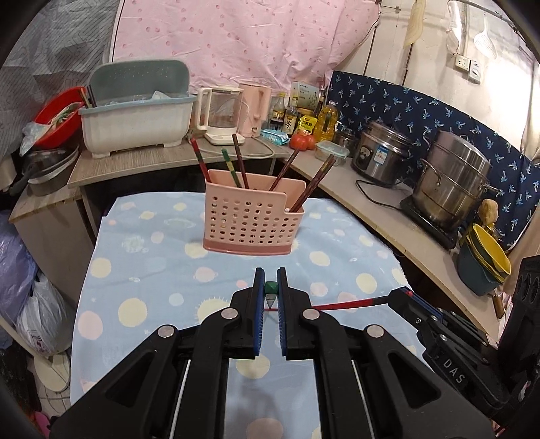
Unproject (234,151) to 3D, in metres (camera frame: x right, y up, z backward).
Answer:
(-0.127, 0.236, -0.693)

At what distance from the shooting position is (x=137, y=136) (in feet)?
1.715

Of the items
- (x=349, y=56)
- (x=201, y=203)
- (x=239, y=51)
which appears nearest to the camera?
(x=201, y=203)

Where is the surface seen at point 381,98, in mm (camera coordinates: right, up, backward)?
(629, 686, -907)

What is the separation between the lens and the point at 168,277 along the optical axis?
320 mm

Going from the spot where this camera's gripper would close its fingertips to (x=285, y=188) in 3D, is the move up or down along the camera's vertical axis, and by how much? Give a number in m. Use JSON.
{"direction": "up", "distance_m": 0.095}

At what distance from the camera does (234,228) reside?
0.378m

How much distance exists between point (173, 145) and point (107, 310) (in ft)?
1.904

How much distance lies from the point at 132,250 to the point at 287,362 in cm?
34.1

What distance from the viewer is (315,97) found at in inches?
46.24

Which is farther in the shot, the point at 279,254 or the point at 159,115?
the point at 159,115

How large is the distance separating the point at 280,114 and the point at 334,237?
0.865 metres

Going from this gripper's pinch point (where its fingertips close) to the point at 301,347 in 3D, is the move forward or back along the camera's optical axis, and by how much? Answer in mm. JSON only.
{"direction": "back", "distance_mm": 68}

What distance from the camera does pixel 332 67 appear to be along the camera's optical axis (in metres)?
1.057

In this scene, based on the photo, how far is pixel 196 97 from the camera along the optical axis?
1.921 feet

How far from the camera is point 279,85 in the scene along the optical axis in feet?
3.296

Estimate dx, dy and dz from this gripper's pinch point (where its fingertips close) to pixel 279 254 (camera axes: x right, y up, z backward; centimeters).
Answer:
(2.0, -3.8, -29.9)

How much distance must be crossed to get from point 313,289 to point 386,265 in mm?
239

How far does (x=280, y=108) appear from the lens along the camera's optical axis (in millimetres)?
1087

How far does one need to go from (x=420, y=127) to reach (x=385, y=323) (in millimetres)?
980

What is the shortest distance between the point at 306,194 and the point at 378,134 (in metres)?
0.624

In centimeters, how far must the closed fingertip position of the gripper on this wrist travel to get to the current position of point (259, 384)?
20.4

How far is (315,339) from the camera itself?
0.217 feet

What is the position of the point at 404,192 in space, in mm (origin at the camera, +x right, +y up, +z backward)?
(687, 138, -901)

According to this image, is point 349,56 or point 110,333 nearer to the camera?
point 110,333

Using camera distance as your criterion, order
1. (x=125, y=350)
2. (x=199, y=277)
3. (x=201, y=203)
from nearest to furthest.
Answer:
(x=125, y=350) → (x=199, y=277) → (x=201, y=203)

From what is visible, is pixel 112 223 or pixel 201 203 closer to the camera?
pixel 112 223
